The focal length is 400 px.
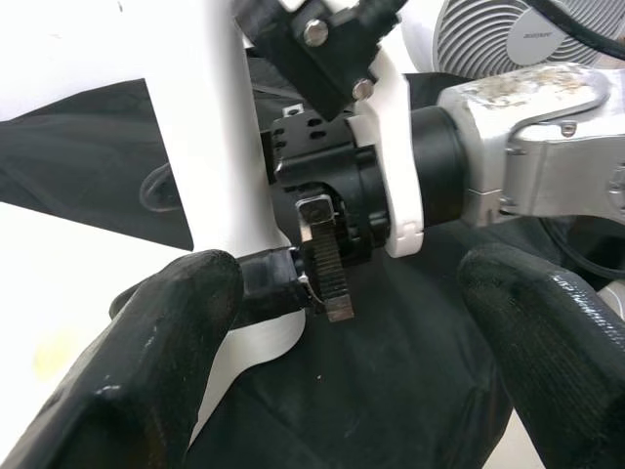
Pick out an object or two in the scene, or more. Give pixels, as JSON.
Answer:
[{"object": "round fan", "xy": [528, 39]}]

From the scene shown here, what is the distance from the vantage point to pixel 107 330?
66 millimetres

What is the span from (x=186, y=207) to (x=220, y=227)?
0.067 feet

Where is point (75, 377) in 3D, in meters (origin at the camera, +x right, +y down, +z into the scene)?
(-0.035, 0.021, 0.058)

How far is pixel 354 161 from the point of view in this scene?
0.134m

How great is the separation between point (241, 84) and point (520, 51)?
1.138 ft

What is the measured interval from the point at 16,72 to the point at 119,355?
43.3 cm

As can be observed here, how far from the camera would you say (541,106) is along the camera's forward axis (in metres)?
0.133

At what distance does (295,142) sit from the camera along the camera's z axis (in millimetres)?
144

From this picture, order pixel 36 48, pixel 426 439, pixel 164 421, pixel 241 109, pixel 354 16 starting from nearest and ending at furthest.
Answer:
pixel 164 421 < pixel 354 16 < pixel 241 109 < pixel 426 439 < pixel 36 48

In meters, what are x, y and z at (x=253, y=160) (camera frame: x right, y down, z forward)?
(-0.025, -0.029, 0.161)

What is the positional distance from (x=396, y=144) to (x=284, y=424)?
162 millimetres

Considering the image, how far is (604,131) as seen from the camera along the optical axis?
0.129 m

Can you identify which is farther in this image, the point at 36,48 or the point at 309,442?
the point at 36,48

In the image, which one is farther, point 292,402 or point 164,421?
point 292,402

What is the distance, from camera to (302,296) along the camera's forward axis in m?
0.139

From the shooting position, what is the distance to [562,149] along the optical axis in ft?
0.427

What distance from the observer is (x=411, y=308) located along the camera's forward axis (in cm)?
25.1
